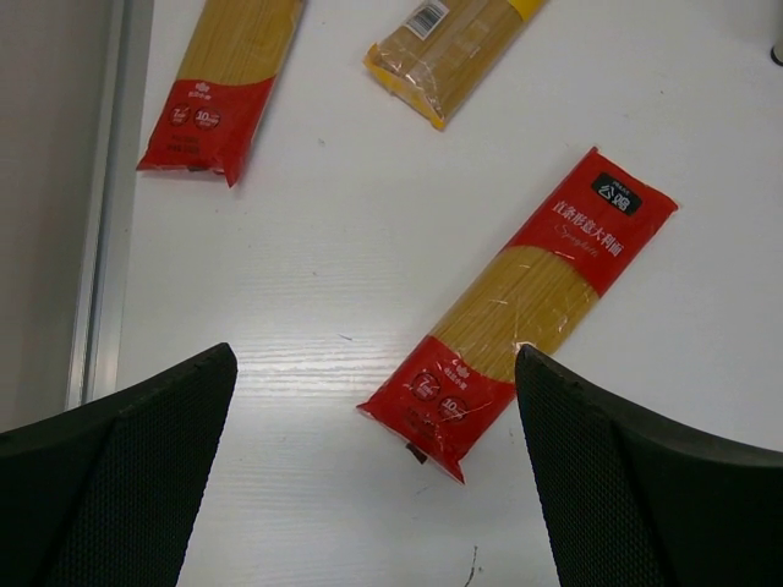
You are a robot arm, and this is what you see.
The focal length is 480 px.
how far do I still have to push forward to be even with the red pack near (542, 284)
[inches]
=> 6.2 in.
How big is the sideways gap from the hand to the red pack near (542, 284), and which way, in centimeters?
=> Right 11.9 cm.
